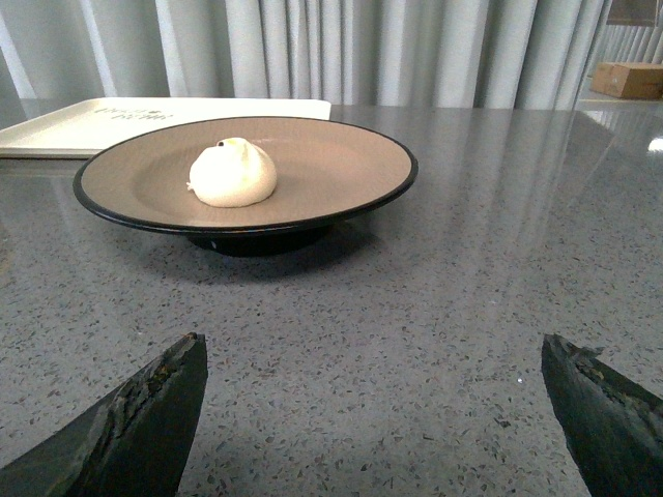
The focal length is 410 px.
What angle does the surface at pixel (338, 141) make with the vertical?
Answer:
58 degrees
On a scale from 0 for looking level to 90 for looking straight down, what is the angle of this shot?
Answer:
30 degrees
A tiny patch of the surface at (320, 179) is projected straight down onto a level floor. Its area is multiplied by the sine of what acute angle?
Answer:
79 degrees
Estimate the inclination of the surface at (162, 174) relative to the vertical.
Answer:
57 degrees
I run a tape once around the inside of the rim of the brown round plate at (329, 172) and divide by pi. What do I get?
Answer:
201 millimeters
